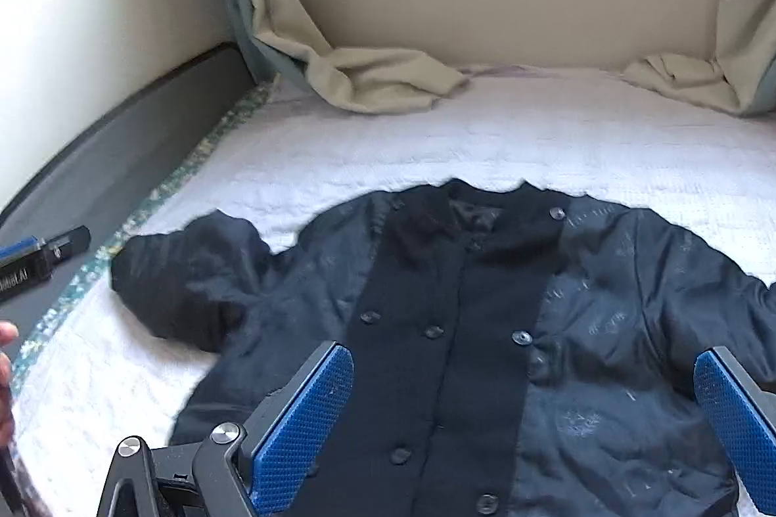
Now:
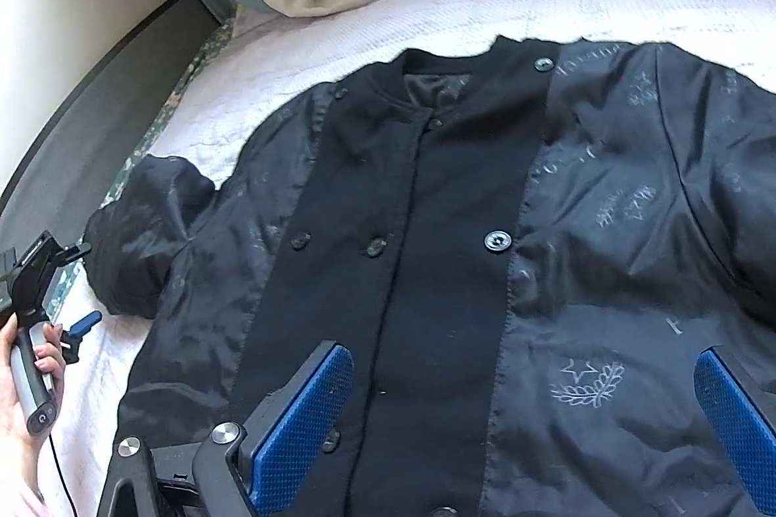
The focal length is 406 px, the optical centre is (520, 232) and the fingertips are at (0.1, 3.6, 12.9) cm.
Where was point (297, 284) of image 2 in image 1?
[369, 349]
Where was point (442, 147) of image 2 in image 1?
[481, 266]
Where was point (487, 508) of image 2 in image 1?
[516, 495]
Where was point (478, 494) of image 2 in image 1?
[510, 487]
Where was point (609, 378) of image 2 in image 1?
[591, 422]
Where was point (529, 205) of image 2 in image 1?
[543, 317]
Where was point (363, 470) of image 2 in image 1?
[427, 474]
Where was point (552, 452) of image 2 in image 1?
[558, 462]
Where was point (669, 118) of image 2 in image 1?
[640, 267]
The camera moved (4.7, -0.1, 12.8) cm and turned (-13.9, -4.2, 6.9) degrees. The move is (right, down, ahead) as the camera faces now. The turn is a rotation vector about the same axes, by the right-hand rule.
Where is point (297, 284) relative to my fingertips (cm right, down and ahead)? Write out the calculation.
In image 1: (369, 349)
Lens distortion: too large to triangulate
Depth ≈ 24.4 cm
Right of the camera ≈ -15.2 cm
Down from the camera ≈ 3.6 cm
Offset = (right, down, depth) - fingertips = (-15.2, 3.6, 24.4) - (0.1, 3.6, 12.9) = (-15.3, 0.0, 11.5) cm
Between the fingers? no
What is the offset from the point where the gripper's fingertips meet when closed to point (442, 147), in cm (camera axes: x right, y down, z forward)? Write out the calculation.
In image 1: (481, 266)
Lens distortion: small
With the camera's turn undone = (481, 266) rotated by (13.9, 4.2, -6.9) degrees = (509, 170)
Parallax in x = 509 - 442 = 67 px
Pixels from centre = 509 - 520 = -11 px
Depth = (focal length · move right - pixels from centre · move ahead) / parallax = (406 · 4.7 - (-11) · 12.8) / 67 = (1908.2 - (-140.8)) / 67 = 2049 / 67 = 30.6 cm
Right of the camera ≈ -6.1 cm
Down from the camera ≈ -6.6 cm
Offset = (right, down, depth) - fingertips = (-6.1, -6.6, 30.6) - (0.1, 3.6, 12.9) = (-6.2, -10.2, 17.7) cm
Between the fingers? no
